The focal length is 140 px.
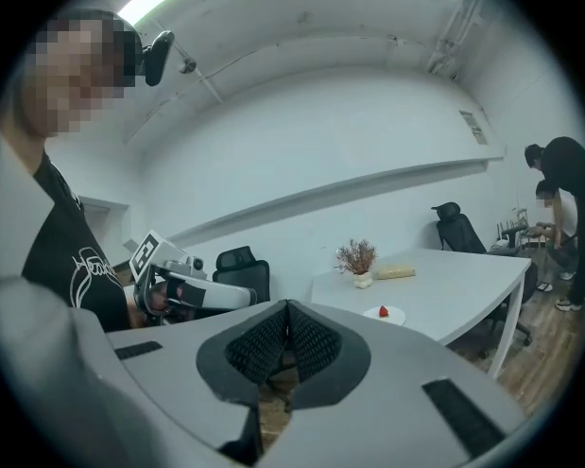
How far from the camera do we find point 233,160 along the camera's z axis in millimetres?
1257

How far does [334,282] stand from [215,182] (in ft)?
4.58

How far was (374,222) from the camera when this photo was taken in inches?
46.99

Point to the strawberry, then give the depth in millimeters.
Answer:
(384, 312), 416 millimeters

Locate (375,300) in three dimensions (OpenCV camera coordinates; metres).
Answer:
(0.368, 0.293, 0.551)

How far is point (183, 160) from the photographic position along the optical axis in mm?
1371

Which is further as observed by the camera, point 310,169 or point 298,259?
point 298,259

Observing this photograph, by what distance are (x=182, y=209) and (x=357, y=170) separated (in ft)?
5.96

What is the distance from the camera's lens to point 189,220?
52.49 inches

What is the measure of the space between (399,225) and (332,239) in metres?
0.66

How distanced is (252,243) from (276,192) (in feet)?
1.78

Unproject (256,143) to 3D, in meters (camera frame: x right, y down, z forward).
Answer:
(-0.345, -0.880, 1.223)

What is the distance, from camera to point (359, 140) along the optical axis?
108.7 cm

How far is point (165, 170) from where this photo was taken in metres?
1.43

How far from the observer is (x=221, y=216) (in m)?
1.26

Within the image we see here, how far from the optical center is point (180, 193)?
4.471ft

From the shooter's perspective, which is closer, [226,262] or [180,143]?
[226,262]
